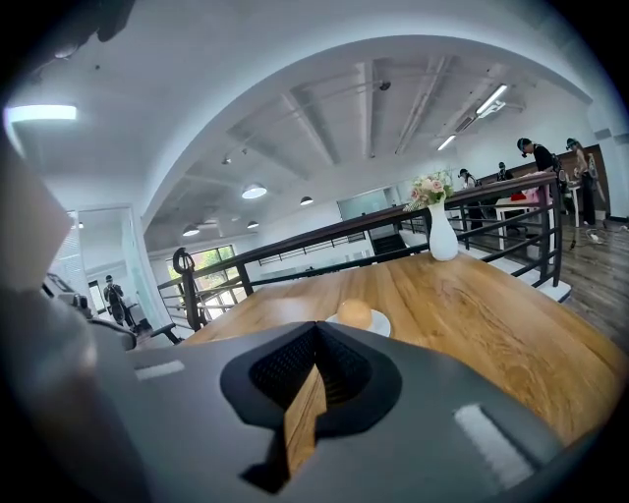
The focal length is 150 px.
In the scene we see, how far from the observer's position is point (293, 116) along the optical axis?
8.789 ft

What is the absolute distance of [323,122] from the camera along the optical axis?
3.148 m

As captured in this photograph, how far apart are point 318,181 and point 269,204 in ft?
8.517

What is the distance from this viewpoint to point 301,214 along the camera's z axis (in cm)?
675.3

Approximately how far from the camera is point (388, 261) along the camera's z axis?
0.622 meters

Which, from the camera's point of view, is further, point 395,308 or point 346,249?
point 346,249

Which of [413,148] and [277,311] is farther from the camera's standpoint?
[413,148]

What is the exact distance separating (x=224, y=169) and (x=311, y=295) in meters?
4.703

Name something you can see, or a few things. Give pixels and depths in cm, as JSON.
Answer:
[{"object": "bun", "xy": [355, 312], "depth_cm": 26.4}]

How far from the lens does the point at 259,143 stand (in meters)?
3.240

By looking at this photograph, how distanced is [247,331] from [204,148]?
174.7cm

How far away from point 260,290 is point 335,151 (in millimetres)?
5585

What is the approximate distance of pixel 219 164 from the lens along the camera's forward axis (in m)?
3.296

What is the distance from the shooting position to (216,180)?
3.842 meters

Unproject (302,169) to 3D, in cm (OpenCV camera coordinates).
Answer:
(-53.2, -309.3, 540.6)

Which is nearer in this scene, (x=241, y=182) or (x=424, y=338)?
(x=424, y=338)

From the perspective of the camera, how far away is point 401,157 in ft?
16.438

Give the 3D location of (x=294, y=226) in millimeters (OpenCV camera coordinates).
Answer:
(-986, -1016, 6742)
